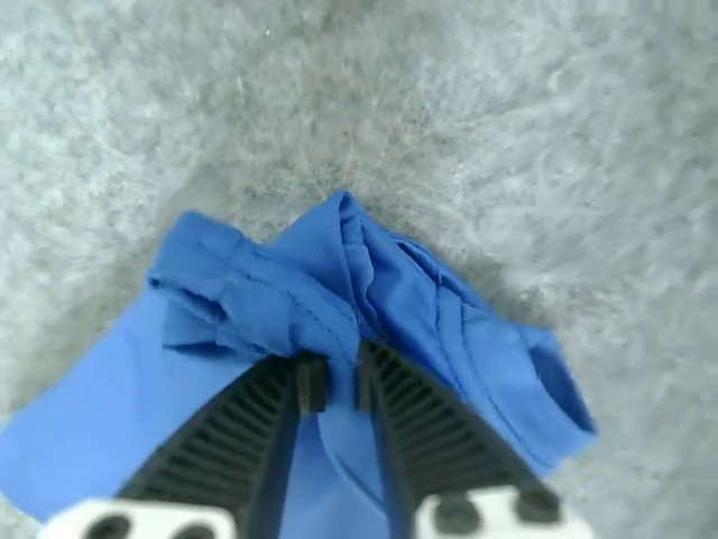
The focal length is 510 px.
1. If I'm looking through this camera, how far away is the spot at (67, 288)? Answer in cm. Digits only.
18.2
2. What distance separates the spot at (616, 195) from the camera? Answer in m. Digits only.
0.164
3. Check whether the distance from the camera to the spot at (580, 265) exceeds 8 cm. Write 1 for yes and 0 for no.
1
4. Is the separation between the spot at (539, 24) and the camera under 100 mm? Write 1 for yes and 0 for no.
0
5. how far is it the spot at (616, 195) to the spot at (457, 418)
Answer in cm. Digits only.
10.6
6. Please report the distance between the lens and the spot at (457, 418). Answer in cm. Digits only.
9.8
